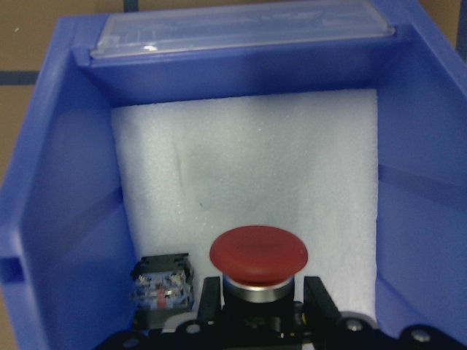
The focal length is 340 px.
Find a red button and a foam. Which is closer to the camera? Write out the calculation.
Red button: pixel (257, 255), depth ≈ 14.1 cm
Foam: pixel (211, 167), depth ≈ 22.4 cm
Depths: 14.1 < 22.4
Closer: red button
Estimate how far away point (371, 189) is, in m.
0.233
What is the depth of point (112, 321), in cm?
18.5
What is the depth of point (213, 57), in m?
0.173
